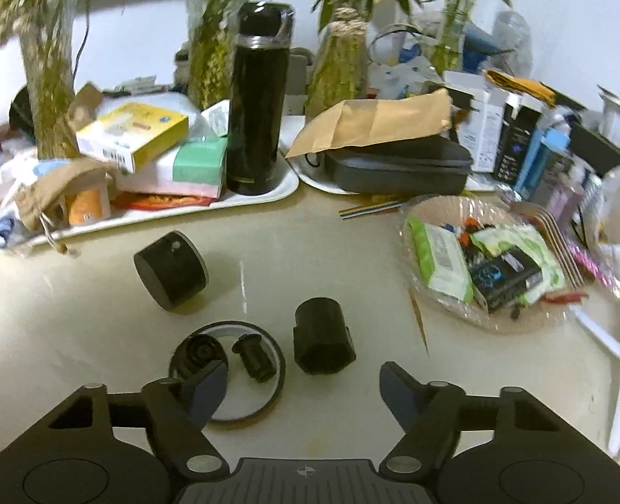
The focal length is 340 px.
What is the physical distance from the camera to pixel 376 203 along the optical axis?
45.0 centimetres

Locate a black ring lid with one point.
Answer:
(205, 351)

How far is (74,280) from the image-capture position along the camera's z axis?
0.940ft

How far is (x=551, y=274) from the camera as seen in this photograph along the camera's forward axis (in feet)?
1.047

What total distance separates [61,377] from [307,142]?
0.362 metres

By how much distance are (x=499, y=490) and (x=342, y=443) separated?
195mm

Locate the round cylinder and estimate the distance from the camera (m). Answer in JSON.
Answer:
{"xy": [171, 277], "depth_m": 0.245}

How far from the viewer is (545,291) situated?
316 millimetres

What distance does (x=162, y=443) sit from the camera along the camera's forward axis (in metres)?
0.057

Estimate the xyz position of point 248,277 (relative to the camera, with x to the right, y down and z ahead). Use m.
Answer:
(-0.059, 0.024, 0.321)

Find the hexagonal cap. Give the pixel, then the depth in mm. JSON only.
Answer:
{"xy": [323, 336], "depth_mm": 232}

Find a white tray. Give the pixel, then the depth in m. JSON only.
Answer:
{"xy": [264, 197], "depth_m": 0.402}

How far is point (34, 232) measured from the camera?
0.285 metres

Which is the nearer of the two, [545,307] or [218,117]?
[545,307]

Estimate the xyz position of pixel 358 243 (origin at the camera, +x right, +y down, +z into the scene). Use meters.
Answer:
(0.055, -0.010, 0.384)

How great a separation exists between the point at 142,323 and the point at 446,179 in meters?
0.399

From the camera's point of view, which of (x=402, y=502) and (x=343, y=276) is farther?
(x=343, y=276)

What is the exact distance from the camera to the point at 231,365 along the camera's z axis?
0.803 ft

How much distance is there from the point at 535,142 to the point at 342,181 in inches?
15.24

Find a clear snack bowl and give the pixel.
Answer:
[491,261]

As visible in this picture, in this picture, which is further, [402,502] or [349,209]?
[349,209]

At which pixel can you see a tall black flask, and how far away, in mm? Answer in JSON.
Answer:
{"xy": [258, 102], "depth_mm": 355}

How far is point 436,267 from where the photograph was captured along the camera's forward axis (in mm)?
313
